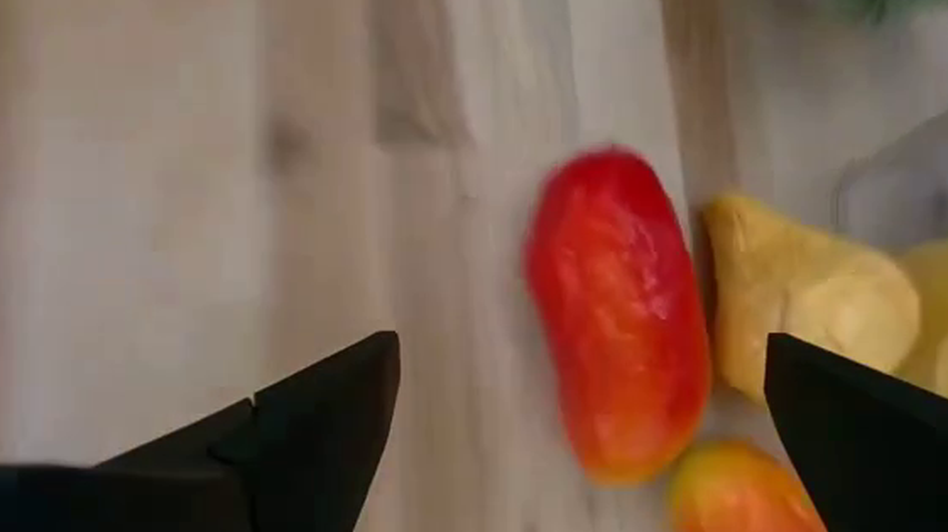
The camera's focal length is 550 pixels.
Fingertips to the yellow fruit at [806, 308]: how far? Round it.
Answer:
Approx. 11 centimeters.
